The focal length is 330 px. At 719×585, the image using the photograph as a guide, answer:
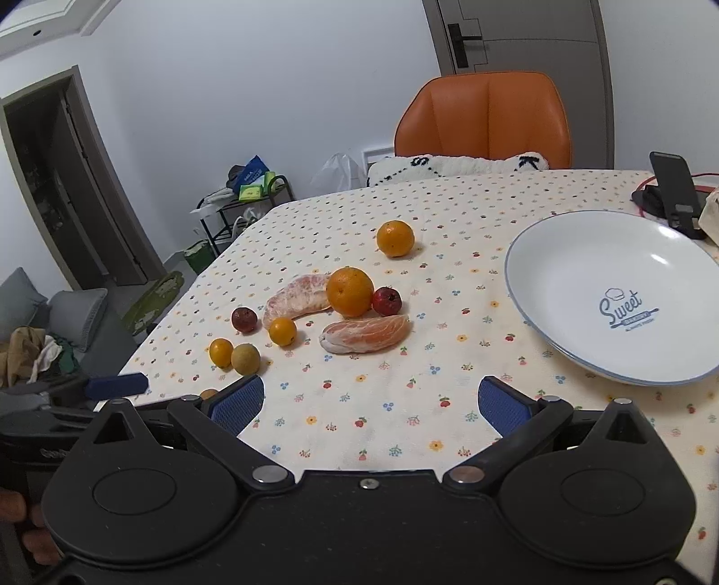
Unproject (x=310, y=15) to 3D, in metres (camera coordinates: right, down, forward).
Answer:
(-0.304, -1.443, 1.252)

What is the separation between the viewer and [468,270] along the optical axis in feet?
1.009

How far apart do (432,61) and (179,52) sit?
1.562m

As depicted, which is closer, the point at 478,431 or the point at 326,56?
the point at 478,431

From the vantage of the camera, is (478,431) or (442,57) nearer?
(478,431)

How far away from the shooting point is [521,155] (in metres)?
0.635

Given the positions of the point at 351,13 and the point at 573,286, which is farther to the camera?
the point at 351,13

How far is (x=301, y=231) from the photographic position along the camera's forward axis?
1.587ft

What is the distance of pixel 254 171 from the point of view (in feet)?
6.035

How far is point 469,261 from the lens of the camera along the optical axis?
0.321m

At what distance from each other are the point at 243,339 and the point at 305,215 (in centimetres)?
28.3

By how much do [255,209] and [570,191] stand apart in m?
1.780

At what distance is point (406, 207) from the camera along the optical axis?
1.511 ft

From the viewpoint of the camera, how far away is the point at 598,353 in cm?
19.0

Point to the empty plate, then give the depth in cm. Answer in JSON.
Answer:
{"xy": [584, 251], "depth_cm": 26.2}

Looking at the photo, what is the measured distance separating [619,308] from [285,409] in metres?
0.270

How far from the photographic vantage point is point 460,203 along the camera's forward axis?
0.433 m

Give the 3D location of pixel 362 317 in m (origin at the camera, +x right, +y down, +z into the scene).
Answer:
(-0.006, 0.018, 0.293)
